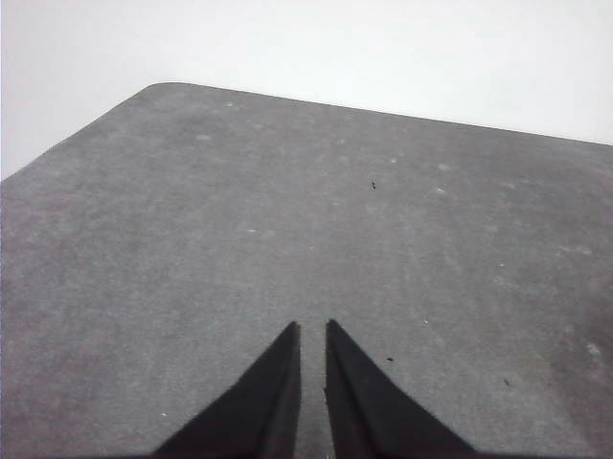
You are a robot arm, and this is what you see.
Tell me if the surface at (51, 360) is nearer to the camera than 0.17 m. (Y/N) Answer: N
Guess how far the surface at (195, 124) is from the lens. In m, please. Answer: 0.571
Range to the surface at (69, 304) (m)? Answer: 0.280
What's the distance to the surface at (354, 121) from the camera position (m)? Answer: 0.662
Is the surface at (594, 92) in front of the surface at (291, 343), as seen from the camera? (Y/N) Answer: N
